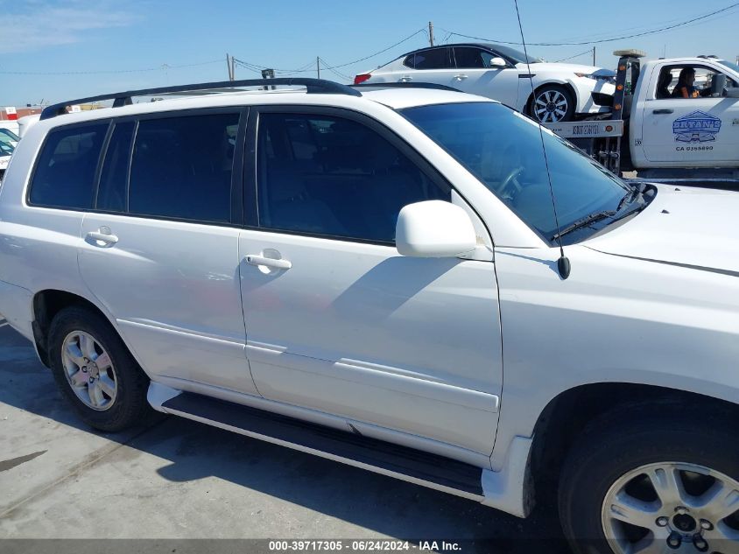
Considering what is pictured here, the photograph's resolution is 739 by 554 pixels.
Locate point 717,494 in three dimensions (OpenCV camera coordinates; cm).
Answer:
(115, 72, 214)

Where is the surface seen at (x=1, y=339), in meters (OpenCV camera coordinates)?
(-3.26, 0.55, 5.74)

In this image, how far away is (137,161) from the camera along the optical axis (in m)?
3.50

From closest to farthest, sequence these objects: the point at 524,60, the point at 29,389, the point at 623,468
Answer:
the point at 623,468 < the point at 29,389 < the point at 524,60

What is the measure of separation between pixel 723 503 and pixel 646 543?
1.07 feet

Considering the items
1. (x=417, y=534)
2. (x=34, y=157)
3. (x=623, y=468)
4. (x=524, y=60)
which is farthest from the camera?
(x=524, y=60)

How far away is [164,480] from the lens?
342 centimetres

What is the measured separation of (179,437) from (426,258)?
7.21 ft

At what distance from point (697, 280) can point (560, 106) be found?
861cm

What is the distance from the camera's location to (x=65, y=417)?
422cm

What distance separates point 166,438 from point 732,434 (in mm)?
2988

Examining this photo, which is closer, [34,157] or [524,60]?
[34,157]

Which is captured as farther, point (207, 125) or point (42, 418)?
point (42, 418)

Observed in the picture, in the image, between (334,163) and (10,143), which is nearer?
(334,163)

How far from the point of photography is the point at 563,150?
11.0 ft

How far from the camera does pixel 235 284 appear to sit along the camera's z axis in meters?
2.92

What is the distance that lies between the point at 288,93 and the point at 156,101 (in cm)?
94

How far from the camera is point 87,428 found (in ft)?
13.3

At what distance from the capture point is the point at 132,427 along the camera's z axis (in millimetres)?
3933

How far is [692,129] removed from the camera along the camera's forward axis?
8.83m

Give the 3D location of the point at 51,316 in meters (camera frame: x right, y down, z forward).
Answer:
(-1.97, 0.24, 4.01)

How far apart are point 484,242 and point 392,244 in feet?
1.25

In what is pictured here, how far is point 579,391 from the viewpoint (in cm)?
236
